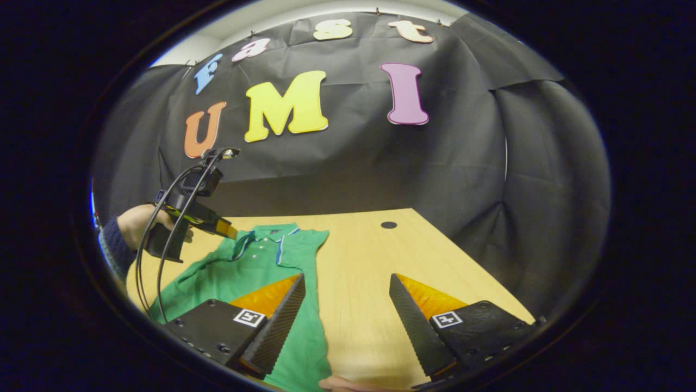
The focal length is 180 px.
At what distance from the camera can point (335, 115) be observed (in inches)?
21.15

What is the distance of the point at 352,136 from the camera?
55.2 cm

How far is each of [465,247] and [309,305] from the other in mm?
681

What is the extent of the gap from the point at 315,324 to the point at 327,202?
0.51 metres

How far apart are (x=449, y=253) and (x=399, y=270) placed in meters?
0.14

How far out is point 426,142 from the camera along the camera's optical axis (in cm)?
55.2

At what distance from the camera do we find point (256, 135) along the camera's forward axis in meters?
0.57

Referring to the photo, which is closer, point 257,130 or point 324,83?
point 324,83

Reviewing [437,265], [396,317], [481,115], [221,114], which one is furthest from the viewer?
[221,114]

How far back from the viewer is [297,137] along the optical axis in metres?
0.57

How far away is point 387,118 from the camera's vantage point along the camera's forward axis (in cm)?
51.9

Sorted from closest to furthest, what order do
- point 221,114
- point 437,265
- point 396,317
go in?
1. point 396,317
2. point 437,265
3. point 221,114

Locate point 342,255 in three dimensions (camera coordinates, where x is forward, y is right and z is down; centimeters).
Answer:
(40.2, -1.6, 15.0)

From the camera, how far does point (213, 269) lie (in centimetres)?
30.1

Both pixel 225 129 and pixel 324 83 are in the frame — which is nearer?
pixel 324 83

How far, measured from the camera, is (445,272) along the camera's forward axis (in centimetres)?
29.6

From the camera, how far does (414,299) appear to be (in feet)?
0.30

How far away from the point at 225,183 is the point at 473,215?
1.04 m

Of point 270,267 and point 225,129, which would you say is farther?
point 225,129

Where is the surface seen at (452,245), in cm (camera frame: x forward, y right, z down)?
(38.4, 26.9, 13.3)

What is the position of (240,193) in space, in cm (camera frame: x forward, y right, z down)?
(62.8, -46.2, -3.8)

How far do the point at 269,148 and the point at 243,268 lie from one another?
48.1cm

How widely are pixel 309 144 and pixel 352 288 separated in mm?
522
